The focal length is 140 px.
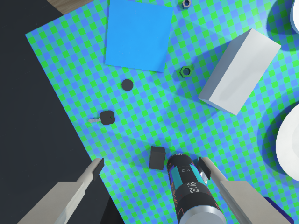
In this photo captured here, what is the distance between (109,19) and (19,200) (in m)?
1.92

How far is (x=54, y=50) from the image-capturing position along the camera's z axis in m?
0.25

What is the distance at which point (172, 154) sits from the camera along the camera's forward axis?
0.929ft

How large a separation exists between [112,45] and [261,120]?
31.1cm

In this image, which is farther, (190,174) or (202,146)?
(202,146)

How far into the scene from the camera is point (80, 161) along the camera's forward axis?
50.62 inches

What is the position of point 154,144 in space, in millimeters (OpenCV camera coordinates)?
(10, 65, 280)

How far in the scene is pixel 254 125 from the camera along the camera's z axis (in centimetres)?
27.2

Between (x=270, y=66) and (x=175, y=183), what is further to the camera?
(x=270, y=66)

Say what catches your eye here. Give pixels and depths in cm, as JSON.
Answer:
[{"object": "coin", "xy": [127, 85], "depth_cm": 25.9}, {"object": "tile", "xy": [137, 35], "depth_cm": 24.4}, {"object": "key", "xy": [104, 118], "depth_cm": 26.8}, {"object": "can", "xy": [191, 193], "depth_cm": 17.4}, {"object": "block", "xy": [157, 157], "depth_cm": 25.7}, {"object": "nut", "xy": [189, 71], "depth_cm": 24.9}]

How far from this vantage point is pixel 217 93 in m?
0.21

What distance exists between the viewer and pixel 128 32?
24.3 centimetres

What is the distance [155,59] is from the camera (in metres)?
0.25

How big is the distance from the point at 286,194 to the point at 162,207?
26.3 centimetres

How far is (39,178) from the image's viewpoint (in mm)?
1318

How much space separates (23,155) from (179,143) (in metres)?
1.60

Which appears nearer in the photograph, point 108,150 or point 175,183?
point 175,183

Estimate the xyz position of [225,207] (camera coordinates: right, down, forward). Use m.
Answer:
(0.163, 0.206, 0.303)
